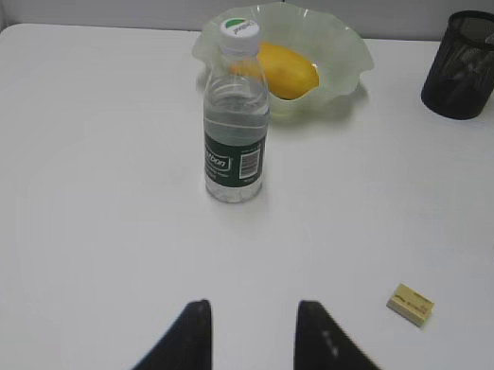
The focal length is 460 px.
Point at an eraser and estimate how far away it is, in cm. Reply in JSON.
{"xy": [411, 305], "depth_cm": 39.1}
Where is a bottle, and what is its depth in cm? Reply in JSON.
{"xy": [237, 95], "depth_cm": 38.3}
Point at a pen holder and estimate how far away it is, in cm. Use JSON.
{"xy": [467, 65], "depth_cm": 54.0}
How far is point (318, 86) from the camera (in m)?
0.57
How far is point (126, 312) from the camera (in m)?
0.38
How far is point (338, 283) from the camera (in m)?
0.41
